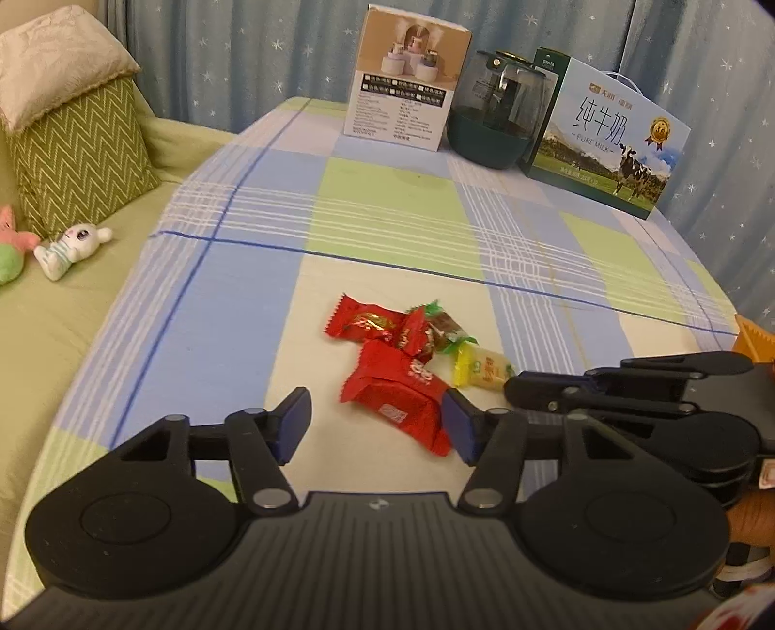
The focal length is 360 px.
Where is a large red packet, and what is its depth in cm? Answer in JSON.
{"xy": [388, 381], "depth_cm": 18.4}
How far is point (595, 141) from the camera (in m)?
0.437
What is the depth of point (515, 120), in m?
0.431
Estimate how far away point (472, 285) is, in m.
0.285
